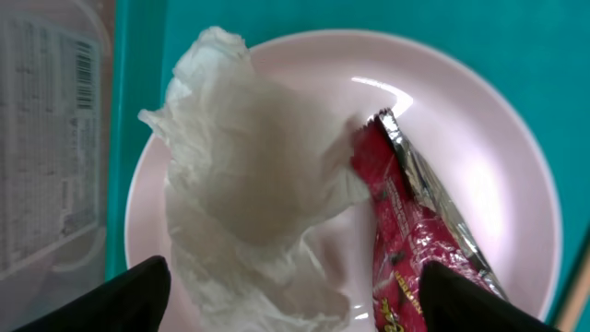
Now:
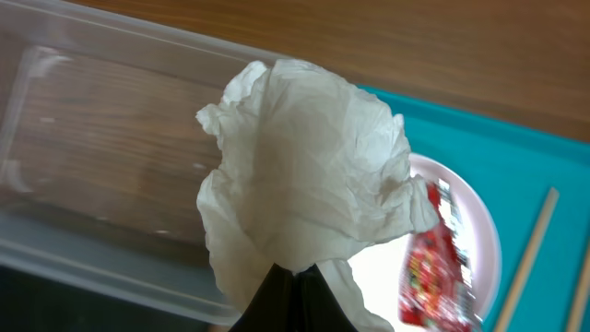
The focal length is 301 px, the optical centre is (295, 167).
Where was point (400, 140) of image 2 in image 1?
moved
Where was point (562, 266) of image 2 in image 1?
out of view
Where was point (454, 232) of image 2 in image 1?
[446, 182]
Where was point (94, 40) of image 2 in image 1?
out of view
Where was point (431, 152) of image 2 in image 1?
[388, 25]
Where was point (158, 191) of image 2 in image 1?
out of view
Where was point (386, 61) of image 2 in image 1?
out of view
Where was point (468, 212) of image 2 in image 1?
[473, 138]
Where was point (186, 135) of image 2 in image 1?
out of view
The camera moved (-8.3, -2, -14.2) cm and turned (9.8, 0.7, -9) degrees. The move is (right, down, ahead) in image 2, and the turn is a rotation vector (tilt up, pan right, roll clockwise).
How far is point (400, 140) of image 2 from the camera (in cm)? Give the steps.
Match in image 1: it moved, so can't triangulate
Estimated depth ≈ 10.8 cm
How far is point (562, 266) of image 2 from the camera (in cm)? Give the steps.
Match in image 1: out of view, so can't triangulate
Estimated depth ≈ 27.9 cm
